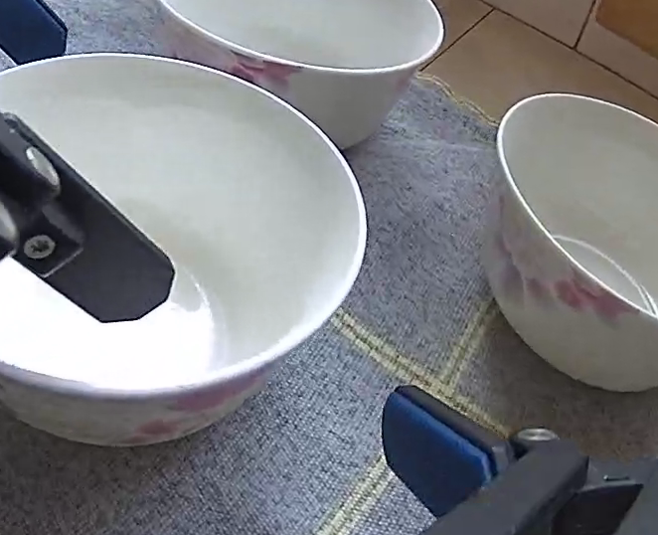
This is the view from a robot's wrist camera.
which nearer the spot at (129, 89) vs the spot at (360, 251):
The spot at (360, 251)
distance to the spot at (169, 227) minus distance to the spot at (51, 408):
7 cm
foreground pick, the spot at (235, 224) vs the spot at (107, 8):
The spot at (235, 224)
depth of the spot at (474, 403):
22 cm
